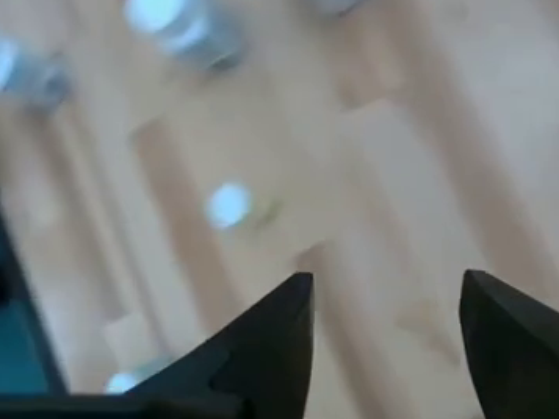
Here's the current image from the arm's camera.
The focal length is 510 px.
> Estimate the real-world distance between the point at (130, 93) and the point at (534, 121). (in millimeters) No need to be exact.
Approx. 319 mm
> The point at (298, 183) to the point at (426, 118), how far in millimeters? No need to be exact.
Approx. 106 mm
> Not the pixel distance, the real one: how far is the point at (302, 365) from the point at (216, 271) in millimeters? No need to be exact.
Approx. 320 mm
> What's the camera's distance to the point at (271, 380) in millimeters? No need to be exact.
Approx. 72 mm
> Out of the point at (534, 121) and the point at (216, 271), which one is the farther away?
The point at (216, 271)
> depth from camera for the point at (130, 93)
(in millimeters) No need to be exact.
Approx. 442 mm
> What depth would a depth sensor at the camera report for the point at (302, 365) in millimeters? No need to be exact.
Approx. 93 mm
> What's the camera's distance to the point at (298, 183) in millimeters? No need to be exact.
Approx. 387 mm
